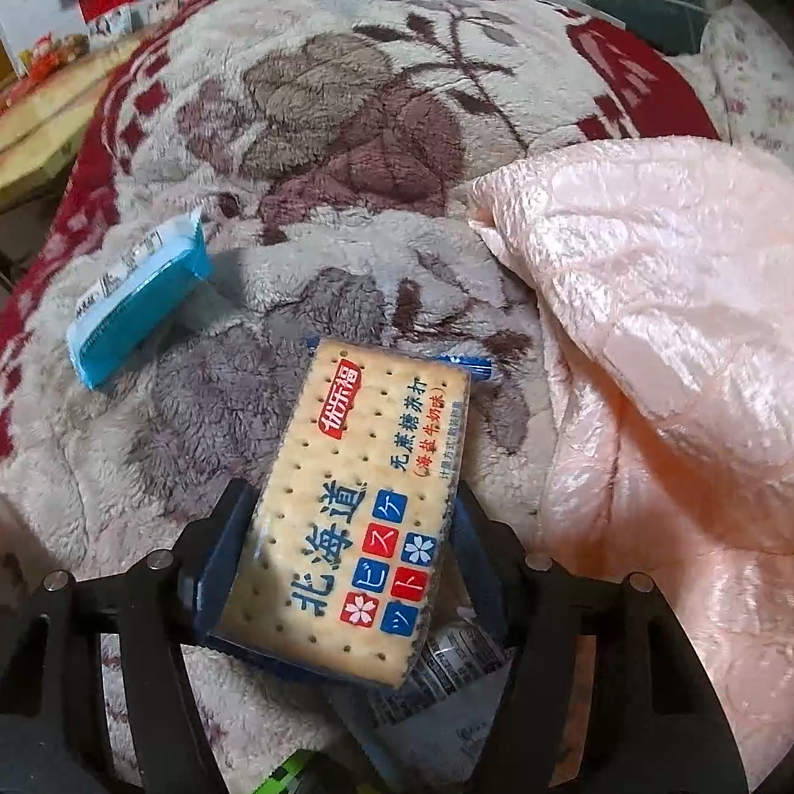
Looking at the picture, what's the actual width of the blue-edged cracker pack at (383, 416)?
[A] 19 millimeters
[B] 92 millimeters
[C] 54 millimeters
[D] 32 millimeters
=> [C]
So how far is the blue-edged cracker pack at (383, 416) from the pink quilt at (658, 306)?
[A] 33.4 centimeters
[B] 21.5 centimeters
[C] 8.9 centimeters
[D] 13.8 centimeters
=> [C]
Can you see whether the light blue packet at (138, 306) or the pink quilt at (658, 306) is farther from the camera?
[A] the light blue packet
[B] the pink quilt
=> [A]
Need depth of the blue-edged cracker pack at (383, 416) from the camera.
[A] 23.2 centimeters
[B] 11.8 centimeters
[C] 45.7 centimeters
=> [B]
